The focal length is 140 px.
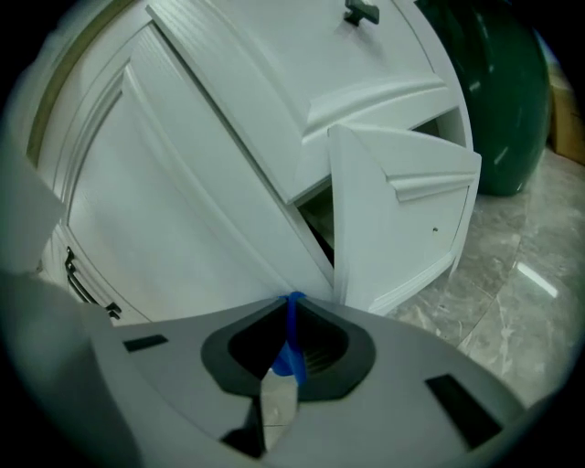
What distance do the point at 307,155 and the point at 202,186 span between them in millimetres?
86

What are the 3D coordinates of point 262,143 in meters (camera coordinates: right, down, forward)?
(-0.023, -0.065, 0.090)

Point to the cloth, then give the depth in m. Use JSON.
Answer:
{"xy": [293, 352], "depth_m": 0.093}

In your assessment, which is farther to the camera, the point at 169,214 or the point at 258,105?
the point at 169,214

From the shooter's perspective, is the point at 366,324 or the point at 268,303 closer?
the point at 366,324

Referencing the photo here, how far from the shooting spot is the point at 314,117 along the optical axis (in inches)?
2.77

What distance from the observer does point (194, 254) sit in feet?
0.375

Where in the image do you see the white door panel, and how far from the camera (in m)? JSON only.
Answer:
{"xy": [182, 201], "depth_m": 0.104}

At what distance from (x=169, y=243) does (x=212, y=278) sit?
0.056 meters

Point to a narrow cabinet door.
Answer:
(402, 219)

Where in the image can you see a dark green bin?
(498, 92)

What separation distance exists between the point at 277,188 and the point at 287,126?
40 millimetres

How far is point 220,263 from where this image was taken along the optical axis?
0.104m

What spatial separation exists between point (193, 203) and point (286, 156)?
0.089 metres

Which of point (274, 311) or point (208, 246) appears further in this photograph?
point (208, 246)

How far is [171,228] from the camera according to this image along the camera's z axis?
0.347 feet

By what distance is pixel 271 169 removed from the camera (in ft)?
0.316

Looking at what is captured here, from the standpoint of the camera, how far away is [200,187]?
98 millimetres

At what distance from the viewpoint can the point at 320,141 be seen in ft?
0.257

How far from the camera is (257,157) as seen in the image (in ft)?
0.312

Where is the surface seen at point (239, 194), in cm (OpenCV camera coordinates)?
(-3.4, -2.3, 8.1)
